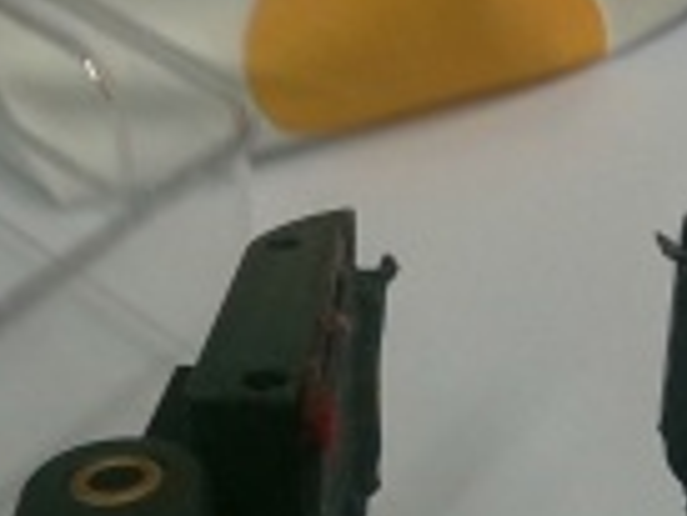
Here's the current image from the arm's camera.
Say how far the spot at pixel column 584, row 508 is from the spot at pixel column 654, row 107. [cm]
12.5cm

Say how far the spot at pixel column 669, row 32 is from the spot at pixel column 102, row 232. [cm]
16.9cm

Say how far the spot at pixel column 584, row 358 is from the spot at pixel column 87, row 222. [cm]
11.4cm

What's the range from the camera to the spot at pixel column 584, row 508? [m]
0.205m

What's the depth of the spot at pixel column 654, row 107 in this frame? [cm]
28.6cm

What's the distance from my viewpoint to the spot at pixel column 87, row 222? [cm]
25.0cm

